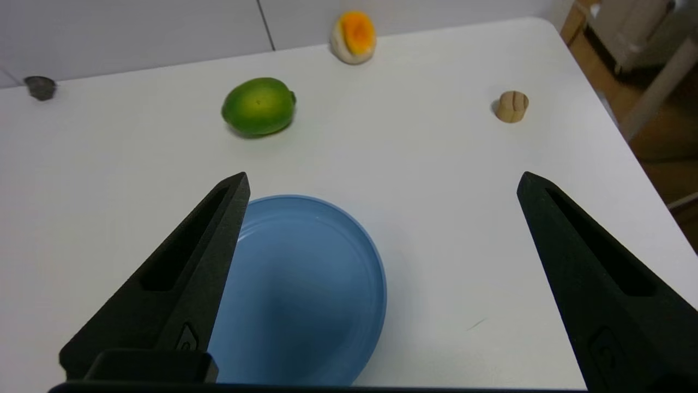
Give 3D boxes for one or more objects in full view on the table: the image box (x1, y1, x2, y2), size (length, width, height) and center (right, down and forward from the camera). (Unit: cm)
green lime: [221, 78, 296, 136]; [8.0, 4.0, 6.4]; [-10.0, -9.3, 41.1] cm
wooden cork: [496, 91, 529, 123]; [3.0, 2.9, 2.2]; [18.7, -10.1, 40.4] cm

